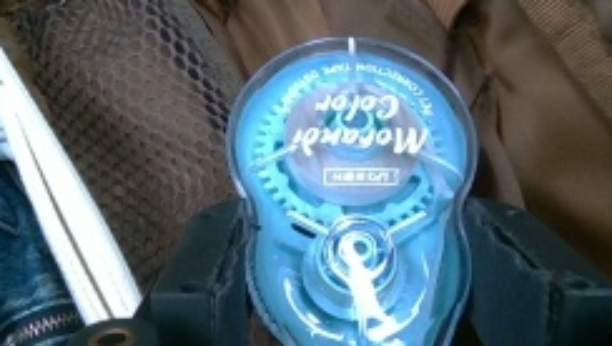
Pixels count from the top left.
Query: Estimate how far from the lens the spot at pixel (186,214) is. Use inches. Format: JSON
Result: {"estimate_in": 5.3}
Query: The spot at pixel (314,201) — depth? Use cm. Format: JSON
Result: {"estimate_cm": 9.1}
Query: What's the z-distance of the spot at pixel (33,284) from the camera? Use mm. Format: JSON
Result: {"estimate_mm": 221}
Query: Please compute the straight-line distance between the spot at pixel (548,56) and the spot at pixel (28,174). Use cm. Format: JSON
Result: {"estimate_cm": 11.2}
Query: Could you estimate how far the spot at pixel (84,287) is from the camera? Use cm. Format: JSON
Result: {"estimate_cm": 10.9}
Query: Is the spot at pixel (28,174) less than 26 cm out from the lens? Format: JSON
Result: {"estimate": true}
